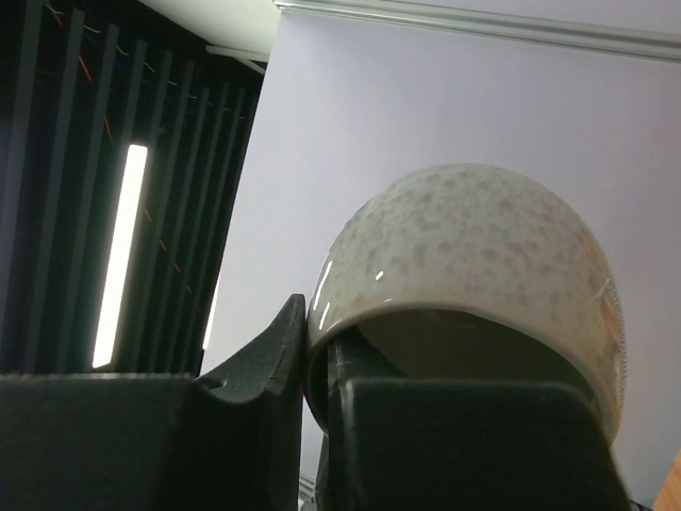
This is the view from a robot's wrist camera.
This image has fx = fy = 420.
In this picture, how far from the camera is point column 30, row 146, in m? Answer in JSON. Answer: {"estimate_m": 2.40}
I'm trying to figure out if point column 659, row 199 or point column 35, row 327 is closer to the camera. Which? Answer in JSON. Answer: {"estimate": "point column 659, row 199"}
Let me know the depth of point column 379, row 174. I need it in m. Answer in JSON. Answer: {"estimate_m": 0.84}
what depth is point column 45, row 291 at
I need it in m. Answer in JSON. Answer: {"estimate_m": 2.59}
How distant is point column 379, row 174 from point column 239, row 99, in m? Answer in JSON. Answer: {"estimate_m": 2.88}
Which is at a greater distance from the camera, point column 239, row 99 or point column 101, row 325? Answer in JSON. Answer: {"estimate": "point column 239, row 99"}
